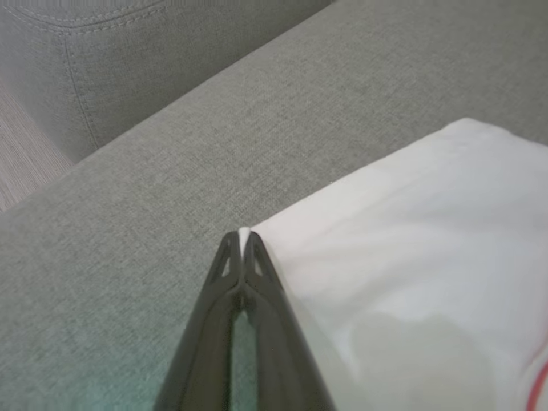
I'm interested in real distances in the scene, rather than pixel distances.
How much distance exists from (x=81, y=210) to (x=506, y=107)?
0.212m

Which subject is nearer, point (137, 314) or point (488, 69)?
point (137, 314)

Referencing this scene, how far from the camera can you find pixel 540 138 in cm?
14.5

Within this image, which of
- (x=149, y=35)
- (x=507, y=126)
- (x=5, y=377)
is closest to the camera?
(x=5, y=377)

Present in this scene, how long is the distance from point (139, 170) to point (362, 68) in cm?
12.7

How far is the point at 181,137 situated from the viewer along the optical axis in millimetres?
136

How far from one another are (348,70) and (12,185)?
0.578 metres

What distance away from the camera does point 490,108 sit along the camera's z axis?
149 millimetres

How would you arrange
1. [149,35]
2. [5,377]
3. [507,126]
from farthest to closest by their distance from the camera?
[149,35] > [507,126] > [5,377]

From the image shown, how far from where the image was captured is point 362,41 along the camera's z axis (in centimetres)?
16.8

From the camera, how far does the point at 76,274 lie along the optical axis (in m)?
0.100

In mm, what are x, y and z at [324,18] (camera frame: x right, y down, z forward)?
(31, -117, 182)

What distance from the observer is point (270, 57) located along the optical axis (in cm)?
16.4

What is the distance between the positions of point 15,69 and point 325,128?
26.7 centimetres

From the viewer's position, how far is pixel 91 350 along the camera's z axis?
0.087m

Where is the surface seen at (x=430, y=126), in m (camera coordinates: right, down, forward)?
(0.072, -0.037, 0.140)

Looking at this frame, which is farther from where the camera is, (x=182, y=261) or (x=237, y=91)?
(x=237, y=91)

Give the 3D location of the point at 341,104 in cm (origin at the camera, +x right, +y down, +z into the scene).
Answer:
(3.2, -4.9, 14.3)

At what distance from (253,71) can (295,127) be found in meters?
0.049

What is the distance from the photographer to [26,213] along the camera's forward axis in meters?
0.117

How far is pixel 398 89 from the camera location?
14.9 cm

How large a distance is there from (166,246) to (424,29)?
18.9cm

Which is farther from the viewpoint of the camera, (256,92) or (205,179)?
(256,92)
